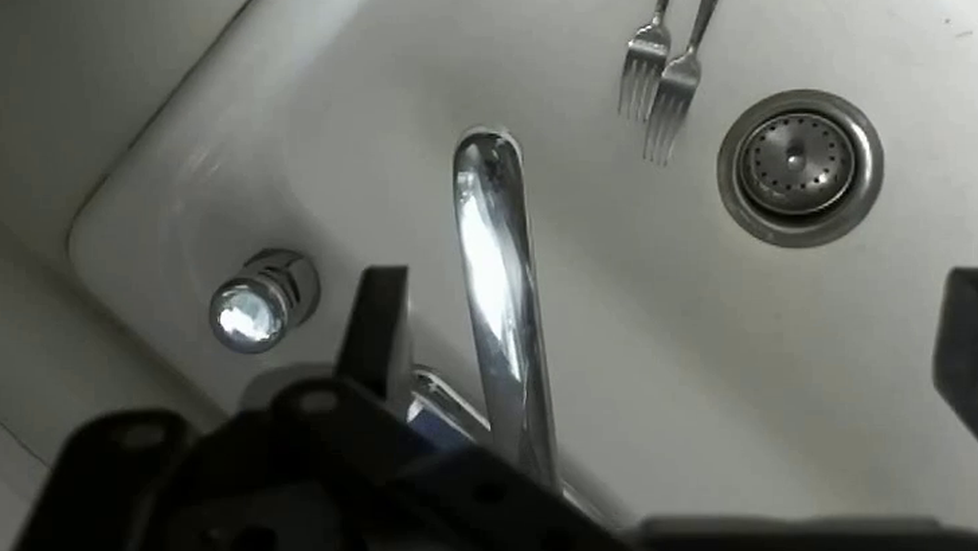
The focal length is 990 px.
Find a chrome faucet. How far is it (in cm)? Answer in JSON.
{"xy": [491, 213], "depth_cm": 35.8}
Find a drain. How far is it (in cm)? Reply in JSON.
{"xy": [801, 148], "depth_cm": 69.6}
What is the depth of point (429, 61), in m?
0.691
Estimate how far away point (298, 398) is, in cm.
11.5
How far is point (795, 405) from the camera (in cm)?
72.3
